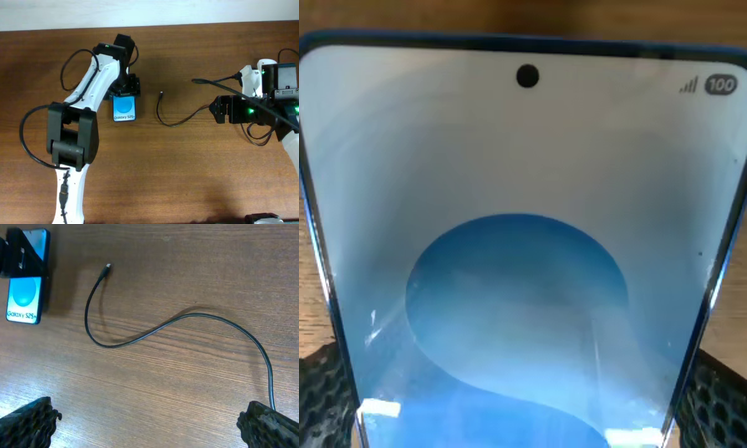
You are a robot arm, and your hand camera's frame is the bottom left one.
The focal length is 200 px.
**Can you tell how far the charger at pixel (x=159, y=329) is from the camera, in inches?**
about 12.1 inches

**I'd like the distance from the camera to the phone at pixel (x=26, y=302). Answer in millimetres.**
about 336 millimetres

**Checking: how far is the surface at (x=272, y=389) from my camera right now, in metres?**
about 0.256 metres

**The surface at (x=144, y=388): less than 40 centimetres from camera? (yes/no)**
yes

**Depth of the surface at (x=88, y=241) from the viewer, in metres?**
about 0.361 metres

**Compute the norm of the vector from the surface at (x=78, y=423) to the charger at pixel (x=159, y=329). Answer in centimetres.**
about 20.6 centimetres

